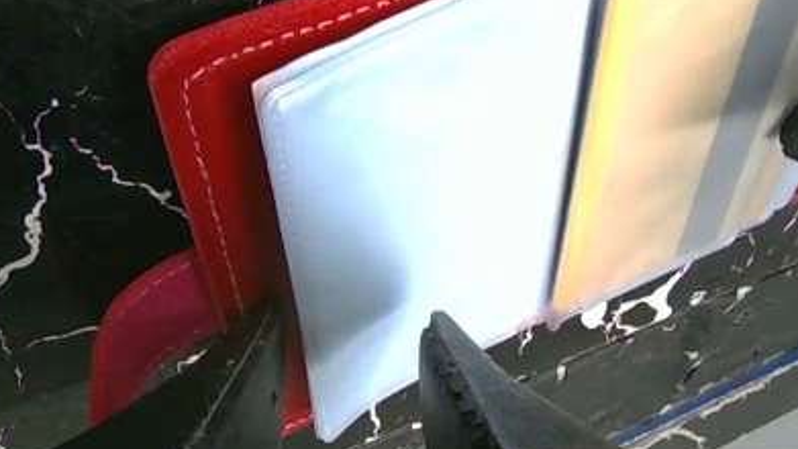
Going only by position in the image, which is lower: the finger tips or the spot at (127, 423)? The spot at (127, 423) is lower in the image.
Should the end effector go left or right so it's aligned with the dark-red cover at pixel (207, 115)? Left, as far as I can tell.
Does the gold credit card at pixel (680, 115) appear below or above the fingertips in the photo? The gold credit card at pixel (680, 115) appears above the fingertips in the photo.
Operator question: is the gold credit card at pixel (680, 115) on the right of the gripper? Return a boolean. True
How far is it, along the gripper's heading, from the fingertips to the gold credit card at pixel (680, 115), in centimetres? Looks like 3.4 centimetres.
